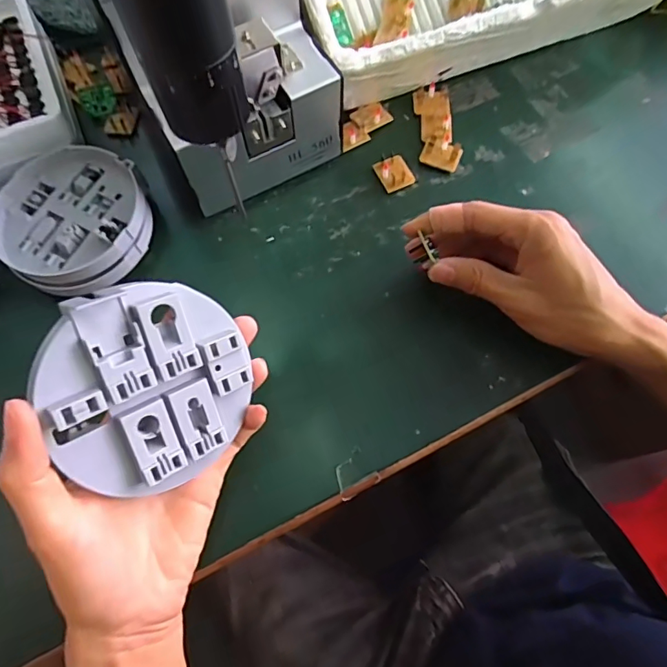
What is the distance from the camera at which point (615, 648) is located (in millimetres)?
315

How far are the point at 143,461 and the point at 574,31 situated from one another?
48.4cm

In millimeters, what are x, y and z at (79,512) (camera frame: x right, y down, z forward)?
(-114, 81, 216)

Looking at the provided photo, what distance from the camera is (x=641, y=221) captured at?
1.753 ft

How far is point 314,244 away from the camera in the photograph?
365 mm

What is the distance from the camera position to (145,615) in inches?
9.36

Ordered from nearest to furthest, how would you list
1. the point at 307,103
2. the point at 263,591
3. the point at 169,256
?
the point at 307,103, the point at 169,256, the point at 263,591

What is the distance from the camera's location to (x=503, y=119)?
15.89 inches

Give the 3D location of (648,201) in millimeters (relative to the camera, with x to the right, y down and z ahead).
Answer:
(337, -141, 513)

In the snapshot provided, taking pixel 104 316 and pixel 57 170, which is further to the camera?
pixel 57 170

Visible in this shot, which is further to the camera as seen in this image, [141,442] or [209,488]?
[209,488]

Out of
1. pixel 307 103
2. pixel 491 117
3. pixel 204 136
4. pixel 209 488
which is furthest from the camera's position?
pixel 491 117

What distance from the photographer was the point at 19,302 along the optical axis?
37.2cm

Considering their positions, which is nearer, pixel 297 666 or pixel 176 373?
pixel 176 373

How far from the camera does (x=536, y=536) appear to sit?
47.5 centimetres

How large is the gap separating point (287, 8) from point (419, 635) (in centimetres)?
51.9

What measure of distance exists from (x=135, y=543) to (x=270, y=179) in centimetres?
26.4

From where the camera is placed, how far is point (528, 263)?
0.951ft

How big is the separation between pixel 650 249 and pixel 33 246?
0.609 meters

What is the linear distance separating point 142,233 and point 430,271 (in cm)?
20.6

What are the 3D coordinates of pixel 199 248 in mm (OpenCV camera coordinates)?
(-103, -65, 367)

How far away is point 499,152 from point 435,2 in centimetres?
14.2

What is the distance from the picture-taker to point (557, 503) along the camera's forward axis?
486 mm
